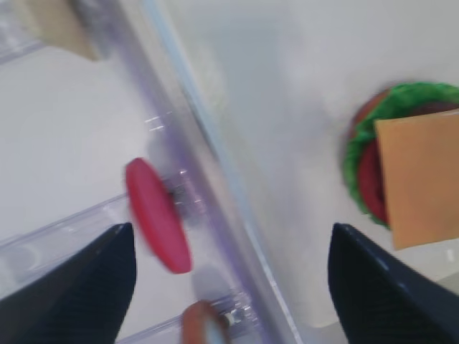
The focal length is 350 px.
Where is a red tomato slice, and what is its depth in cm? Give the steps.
Position in the image: (157, 215)
Endpoints: (136, 158), (177, 274)
Span in pixels = √((177 - 136)² + (274 - 158)²) = 123 px
Actual span ≈ 7.7 cm
Distance = focal length × actual span / span in pixels = 350 × 7.7 / 123 = 21.9 cm
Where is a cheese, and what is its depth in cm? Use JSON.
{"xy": [419, 183], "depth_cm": 22.3}
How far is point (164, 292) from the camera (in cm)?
29.5
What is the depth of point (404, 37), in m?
0.260
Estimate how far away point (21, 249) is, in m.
0.279
